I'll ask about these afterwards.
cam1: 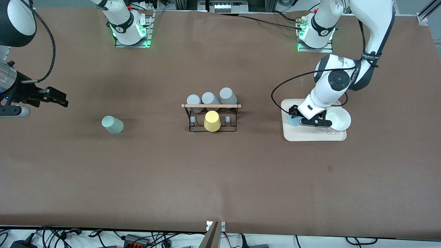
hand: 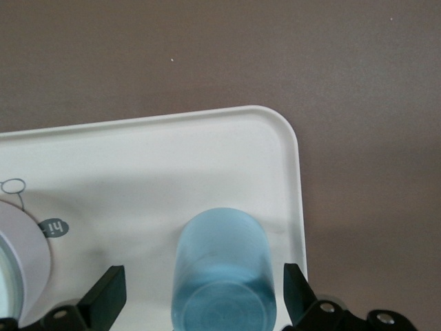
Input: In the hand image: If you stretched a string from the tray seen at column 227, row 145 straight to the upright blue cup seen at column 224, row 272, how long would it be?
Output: Straight line: 10.6 centimeters.
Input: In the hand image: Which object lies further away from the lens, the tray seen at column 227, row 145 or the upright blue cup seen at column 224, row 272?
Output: The tray sits farther back.
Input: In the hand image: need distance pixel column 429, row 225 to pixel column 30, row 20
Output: The distance is about 35.7 centimeters.
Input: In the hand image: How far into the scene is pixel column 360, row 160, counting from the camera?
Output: 21.7 centimeters.
